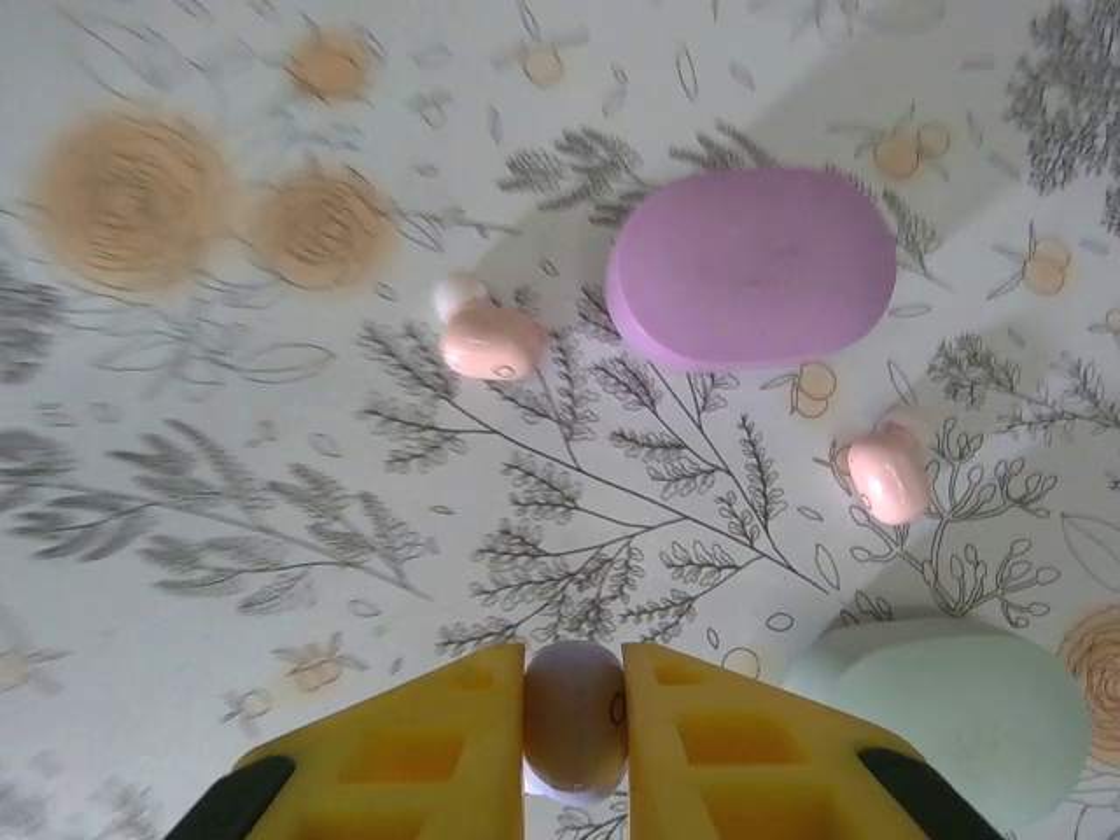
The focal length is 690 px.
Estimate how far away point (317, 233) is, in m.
0.154
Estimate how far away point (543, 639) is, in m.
0.154
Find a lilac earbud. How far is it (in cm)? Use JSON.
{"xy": [574, 732], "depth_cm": 8.4}
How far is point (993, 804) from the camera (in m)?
0.136
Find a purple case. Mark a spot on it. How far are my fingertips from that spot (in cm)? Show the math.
Where the fingertips would meet: pixel (573, 679), depth ≈ 9.3 cm
Purple case: pixel (753, 268), depth ≈ 13.6 cm
Ahead = object depth - fingertip depth = 13.6 - 9.3 = 4.3 cm
Right of the fingertips ≈ 3.6 cm
Down from the fingertips ≈ -6.6 cm
Distance = √(ahead² + right² + down²) = √(4.3² + 3.6² + (-6.6)²) = 8.7 cm
